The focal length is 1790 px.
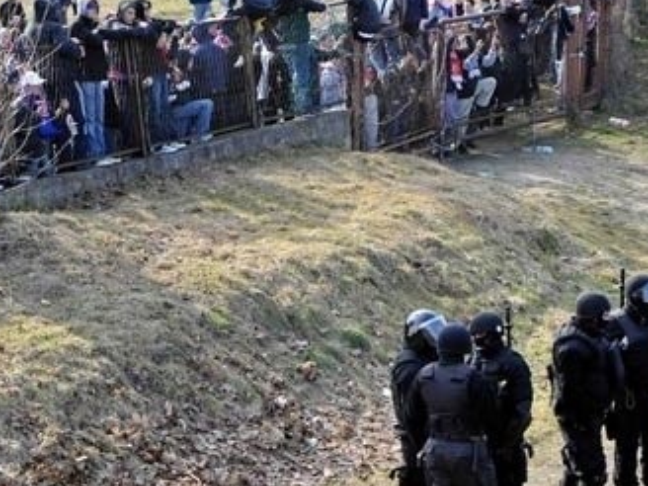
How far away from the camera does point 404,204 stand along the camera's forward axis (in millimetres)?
19267

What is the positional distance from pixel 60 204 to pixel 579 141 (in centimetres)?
1026

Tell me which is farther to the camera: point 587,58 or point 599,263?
point 587,58

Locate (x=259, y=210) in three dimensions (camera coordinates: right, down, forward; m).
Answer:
(-0.66, -0.34, 18.49)

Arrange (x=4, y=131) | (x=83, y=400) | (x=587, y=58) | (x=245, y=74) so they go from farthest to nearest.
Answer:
(x=587, y=58), (x=245, y=74), (x=4, y=131), (x=83, y=400)

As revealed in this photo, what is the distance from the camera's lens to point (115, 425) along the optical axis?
13357 mm

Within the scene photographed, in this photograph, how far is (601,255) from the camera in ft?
64.9

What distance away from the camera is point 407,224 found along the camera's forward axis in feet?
61.1

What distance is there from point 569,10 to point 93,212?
1121 centimetres

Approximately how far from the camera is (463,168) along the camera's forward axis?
2360 cm

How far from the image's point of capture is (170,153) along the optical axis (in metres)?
19.7

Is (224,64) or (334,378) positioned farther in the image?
(224,64)

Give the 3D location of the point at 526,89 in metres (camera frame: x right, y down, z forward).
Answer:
(2.96, -2.24, 26.20)

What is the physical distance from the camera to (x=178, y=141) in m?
20.0

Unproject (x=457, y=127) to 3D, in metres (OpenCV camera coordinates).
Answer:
(1.82, -1.58, 24.45)

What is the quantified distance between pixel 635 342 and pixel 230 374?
368cm

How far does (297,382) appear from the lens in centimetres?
1508

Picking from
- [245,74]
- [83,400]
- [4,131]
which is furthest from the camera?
[245,74]

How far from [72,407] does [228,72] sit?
26.3ft

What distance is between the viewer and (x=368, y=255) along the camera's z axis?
17.5 metres

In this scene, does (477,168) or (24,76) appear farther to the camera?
(477,168)

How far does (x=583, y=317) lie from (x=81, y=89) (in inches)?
323

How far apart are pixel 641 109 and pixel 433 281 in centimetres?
1097
